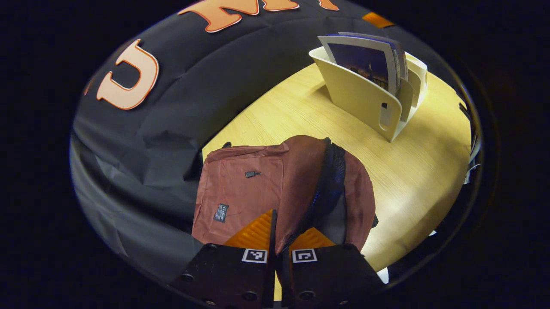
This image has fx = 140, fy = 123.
1. quick q: the spot at pixel (203, 70) under 20 centimeters from the cam?
no
2. Find how much deeper the spot at pixel (362, 134) is than the spot at pixel (297, 226) in this image. Answer in cm. No need to be exact.
19 centimeters
3. Identify whichever of the spot at pixel (392, 155) and the spot at pixel (366, 123) lies farther from the camera.
the spot at pixel (366, 123)
4. Is the spot at pixel (261, 219) farther from the camera than the spot at pixel (224, 138)?
no
